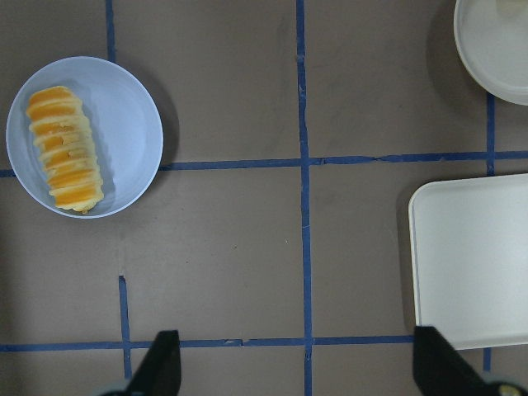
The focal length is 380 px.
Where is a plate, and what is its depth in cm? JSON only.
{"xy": [120, 109], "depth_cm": 49.4}
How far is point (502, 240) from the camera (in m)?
0.490
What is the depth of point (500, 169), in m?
0.487
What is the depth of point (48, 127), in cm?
45.5
